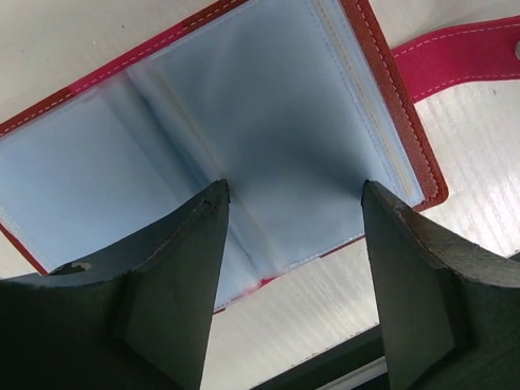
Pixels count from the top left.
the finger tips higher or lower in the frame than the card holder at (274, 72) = lower
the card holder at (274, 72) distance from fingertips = 4.2 centimetres
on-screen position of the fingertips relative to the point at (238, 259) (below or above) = above
